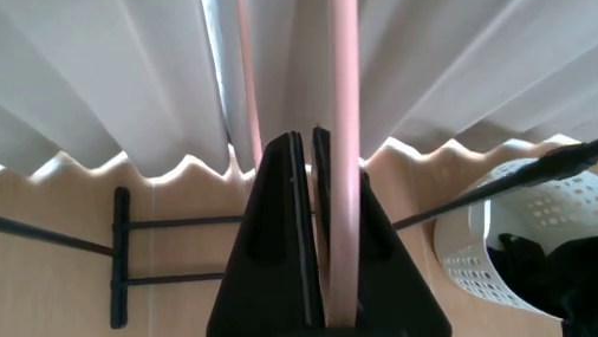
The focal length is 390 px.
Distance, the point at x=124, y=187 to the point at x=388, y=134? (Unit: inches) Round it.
32 inches.
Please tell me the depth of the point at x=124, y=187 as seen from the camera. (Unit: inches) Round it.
47 inches.
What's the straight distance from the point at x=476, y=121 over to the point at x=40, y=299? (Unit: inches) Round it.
51 inches.
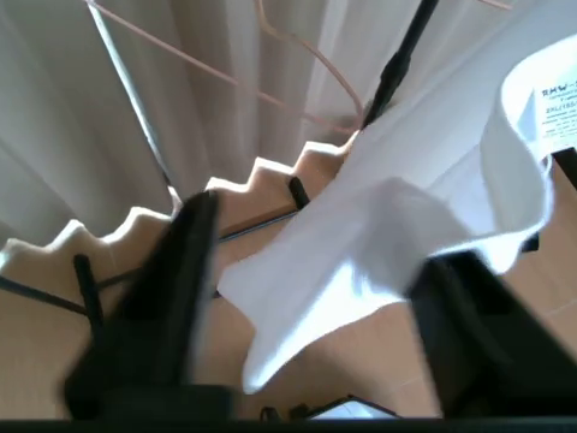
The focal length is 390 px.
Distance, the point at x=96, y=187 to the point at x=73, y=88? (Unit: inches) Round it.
15 inches.
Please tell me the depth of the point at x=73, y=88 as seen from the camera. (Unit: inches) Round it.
29 inches.
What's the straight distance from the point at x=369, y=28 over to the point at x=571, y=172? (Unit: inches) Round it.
43 inches.
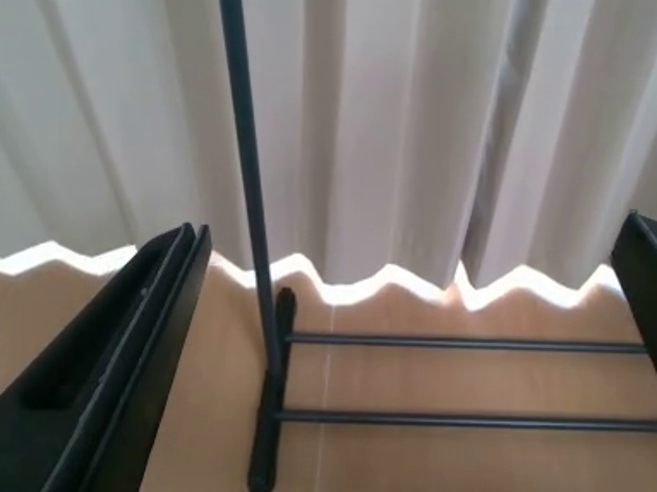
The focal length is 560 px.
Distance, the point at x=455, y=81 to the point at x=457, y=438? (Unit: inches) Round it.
23 inches.
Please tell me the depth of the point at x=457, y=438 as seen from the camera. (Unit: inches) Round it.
36 inches.
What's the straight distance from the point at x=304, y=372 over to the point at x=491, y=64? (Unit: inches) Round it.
24 inches.
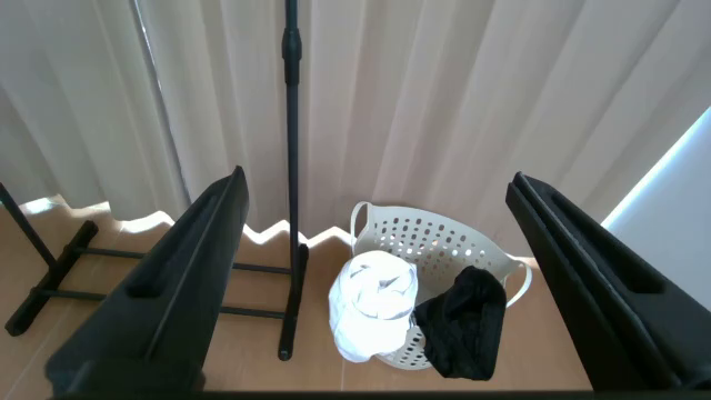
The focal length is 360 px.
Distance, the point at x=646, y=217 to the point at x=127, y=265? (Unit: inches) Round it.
65 inches.
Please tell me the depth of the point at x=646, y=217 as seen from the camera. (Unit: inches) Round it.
42 inches.
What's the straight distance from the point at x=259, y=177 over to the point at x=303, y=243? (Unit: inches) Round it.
12 inches.
